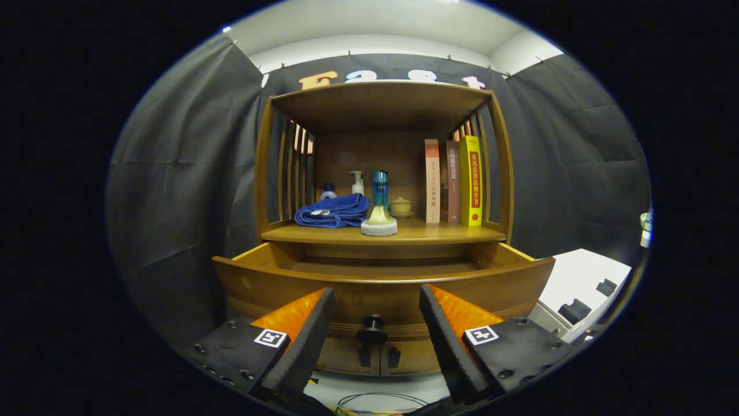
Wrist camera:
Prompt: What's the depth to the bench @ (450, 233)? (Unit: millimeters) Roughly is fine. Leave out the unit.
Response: 388

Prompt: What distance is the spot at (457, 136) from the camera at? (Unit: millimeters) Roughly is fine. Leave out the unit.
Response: 621

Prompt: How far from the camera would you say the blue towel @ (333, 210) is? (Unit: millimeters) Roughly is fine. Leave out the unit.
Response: 494

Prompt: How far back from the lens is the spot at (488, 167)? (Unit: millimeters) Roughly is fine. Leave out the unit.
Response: 424

